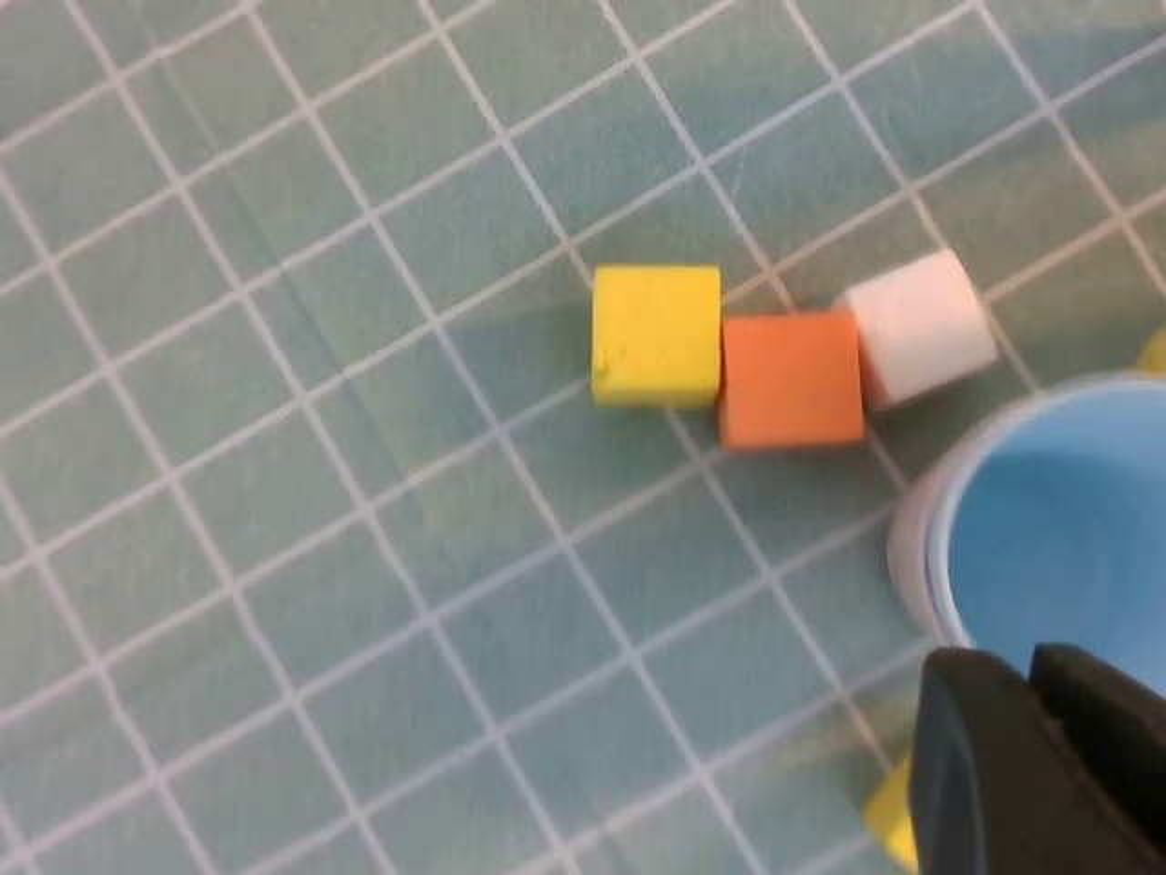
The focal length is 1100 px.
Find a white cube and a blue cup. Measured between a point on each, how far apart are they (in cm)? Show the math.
White cube: pixel (917, 329), depth ≈ 30.9 cm
Blue cup: pixel (1059, 531), depth ≈ 31.3 cm
Offset across the image ≈ 6.9 cm
Depth offset = 31.3 - 30.9 = 0.4 cm
Total distance = √(offset across the image² + depth offset²) = √(6.9² + 0.4²) = 6.9 cm
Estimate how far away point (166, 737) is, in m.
0.343
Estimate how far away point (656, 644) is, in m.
0.340
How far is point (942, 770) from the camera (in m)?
0.106
